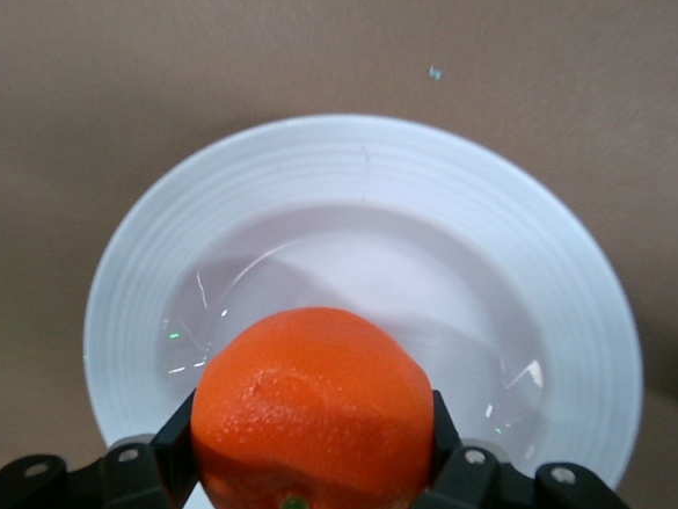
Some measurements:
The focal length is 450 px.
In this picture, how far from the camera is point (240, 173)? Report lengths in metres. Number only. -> 0.167
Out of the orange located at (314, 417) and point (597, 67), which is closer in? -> orange located at (314, 417)
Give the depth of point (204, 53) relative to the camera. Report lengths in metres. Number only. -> 0.180
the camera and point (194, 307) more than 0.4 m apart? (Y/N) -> N
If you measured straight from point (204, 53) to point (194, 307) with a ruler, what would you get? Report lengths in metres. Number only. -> 0.105
